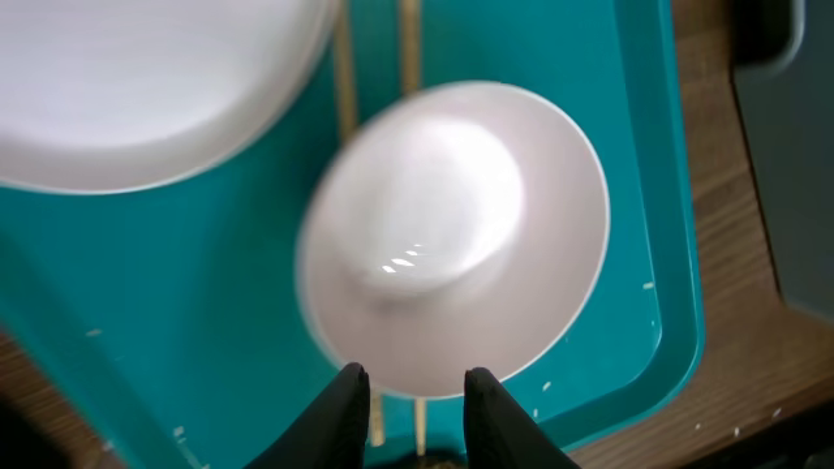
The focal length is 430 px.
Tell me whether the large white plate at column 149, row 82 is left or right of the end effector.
left
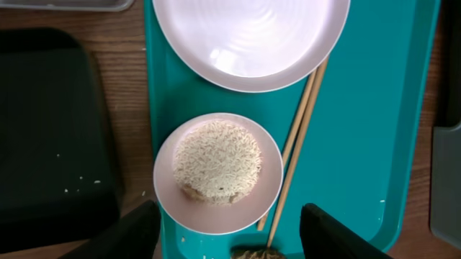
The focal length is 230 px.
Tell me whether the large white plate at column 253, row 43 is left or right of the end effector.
right
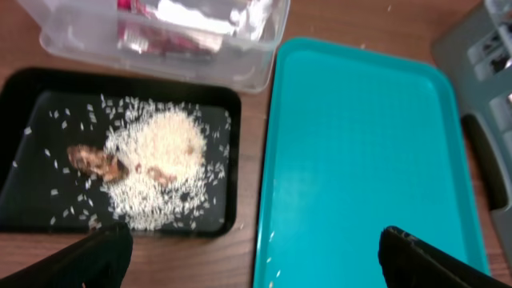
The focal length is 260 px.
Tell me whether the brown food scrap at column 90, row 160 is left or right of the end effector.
left
